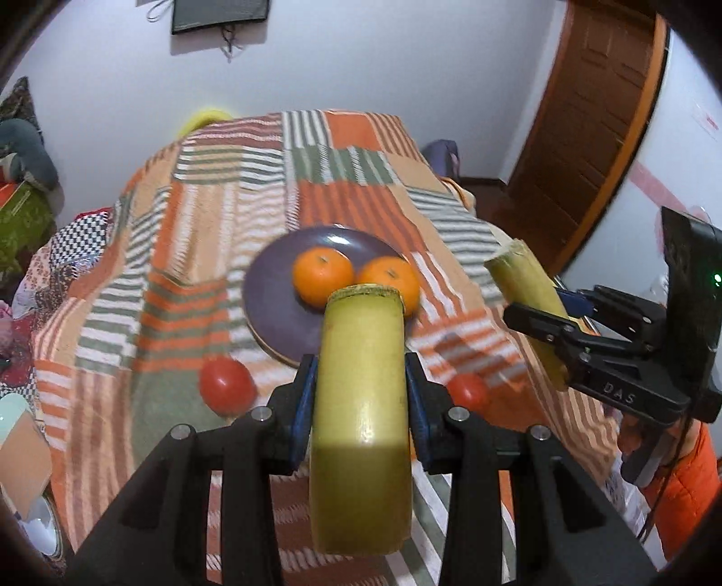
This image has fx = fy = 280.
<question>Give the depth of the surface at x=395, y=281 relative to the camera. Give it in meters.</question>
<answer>0.261 meters</answer>
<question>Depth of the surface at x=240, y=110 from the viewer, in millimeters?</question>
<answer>962 millimeters</answer>
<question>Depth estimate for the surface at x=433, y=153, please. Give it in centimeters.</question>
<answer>134.7 centimeters</answer>
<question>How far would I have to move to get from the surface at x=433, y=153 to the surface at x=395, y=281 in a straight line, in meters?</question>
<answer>1.361 meters</answer>
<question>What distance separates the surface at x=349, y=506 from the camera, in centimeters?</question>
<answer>6.7 centimeters</answer>
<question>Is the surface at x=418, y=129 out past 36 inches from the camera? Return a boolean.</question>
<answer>true</answer>
